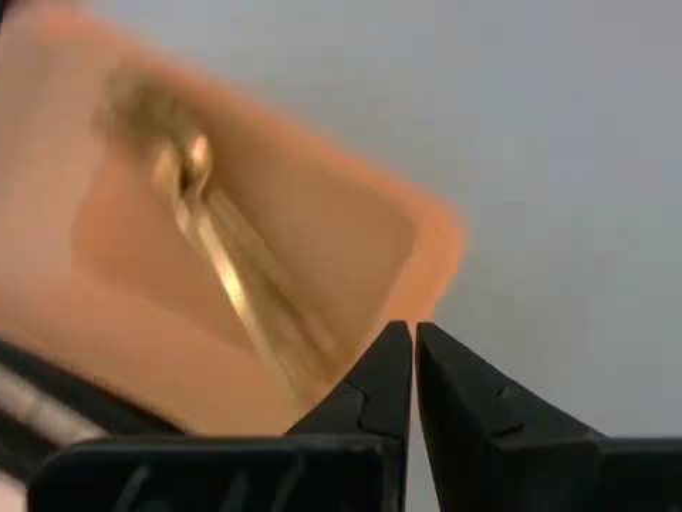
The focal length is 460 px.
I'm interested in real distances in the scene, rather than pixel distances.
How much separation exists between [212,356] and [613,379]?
0.215m

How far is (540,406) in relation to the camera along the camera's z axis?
0.064 m

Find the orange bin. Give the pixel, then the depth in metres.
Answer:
[438,242], 0.234 metres

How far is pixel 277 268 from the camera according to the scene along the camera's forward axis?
0.242 m

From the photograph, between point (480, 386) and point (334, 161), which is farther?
point (334, 161)

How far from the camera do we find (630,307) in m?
0.229

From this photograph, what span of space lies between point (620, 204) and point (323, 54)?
165 millimetres

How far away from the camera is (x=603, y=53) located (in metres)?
0.212

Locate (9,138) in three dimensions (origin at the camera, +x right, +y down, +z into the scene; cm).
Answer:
(-17.0, -6.0, 24.6)

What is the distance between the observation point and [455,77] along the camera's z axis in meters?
0.221

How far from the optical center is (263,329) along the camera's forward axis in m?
0.237

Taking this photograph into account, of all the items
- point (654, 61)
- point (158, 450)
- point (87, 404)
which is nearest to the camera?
point (158, 450)

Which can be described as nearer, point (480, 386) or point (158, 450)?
point (158, 450)

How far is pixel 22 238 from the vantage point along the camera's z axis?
0.253 meters

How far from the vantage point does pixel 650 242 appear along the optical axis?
0.223 m

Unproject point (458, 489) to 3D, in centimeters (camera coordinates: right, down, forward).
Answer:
(1.9, 3.7, 7.1)

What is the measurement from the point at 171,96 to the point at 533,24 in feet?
0.589

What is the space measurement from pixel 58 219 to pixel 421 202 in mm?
190
